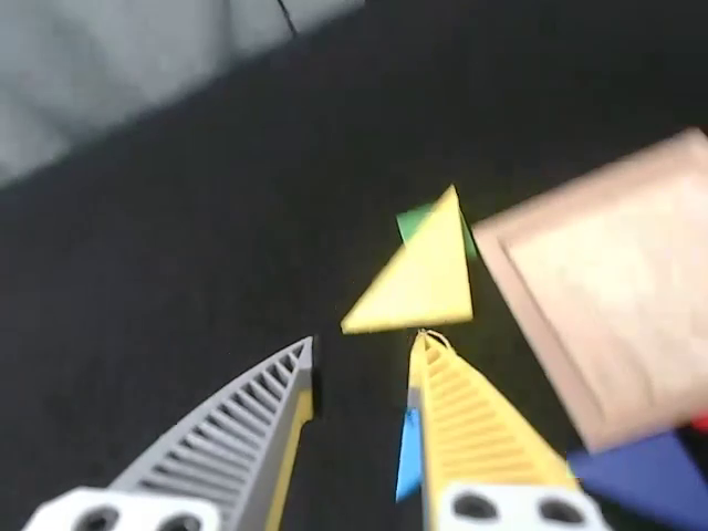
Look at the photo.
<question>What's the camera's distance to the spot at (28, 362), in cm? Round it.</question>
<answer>Roughly 34 centimeters.</answer>
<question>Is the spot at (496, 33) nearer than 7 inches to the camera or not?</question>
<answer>No.</answer>
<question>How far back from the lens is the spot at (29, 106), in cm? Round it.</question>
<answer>Estimated at 50 centimeters.</answer>
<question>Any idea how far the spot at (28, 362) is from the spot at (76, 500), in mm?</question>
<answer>Just about 322 millimeters.</answer>
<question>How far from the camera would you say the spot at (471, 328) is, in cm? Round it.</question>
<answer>25 centimeters from the camera.</answer>
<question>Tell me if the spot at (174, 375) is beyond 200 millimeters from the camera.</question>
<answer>Yes.</answer>
